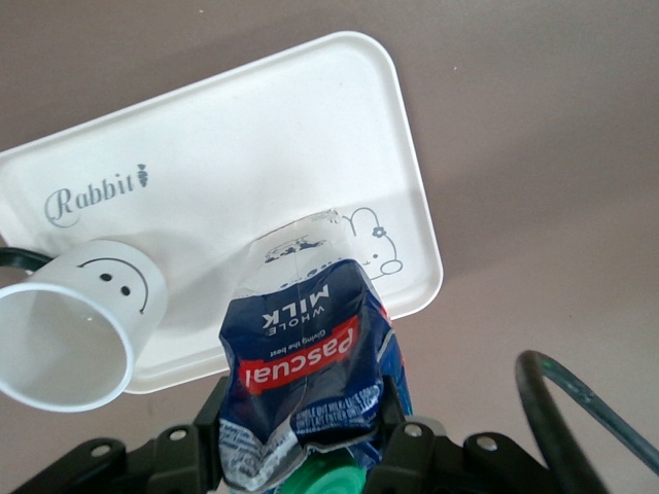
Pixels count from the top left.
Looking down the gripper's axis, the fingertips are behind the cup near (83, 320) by 13.2 cm.
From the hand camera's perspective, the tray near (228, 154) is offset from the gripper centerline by 11.2 cm up.
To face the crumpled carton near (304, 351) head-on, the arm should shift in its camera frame up.
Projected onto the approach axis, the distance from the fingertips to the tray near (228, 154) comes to 13.3 cm.
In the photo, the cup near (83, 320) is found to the left of the gripper.
